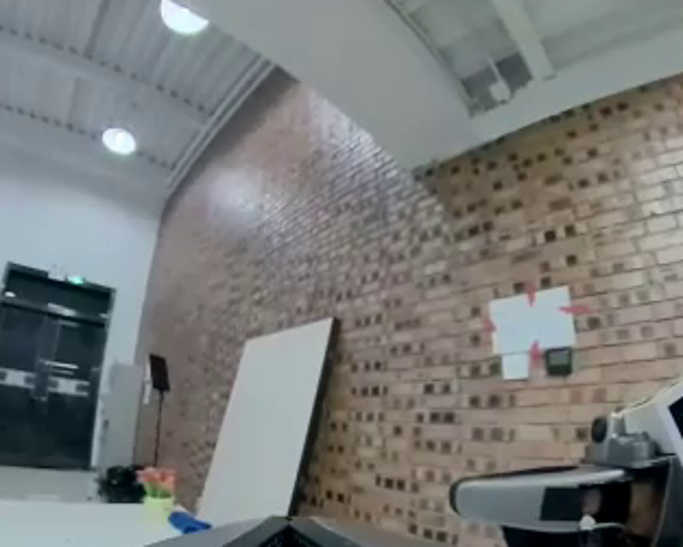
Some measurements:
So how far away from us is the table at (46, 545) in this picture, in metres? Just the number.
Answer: 0.464
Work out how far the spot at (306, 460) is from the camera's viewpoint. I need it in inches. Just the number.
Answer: 54.9
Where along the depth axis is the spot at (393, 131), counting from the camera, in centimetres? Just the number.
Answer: 162.5
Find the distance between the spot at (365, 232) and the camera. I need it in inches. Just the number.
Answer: 77.5
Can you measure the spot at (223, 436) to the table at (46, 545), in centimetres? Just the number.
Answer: 148.3
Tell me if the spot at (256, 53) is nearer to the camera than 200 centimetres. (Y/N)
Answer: N.
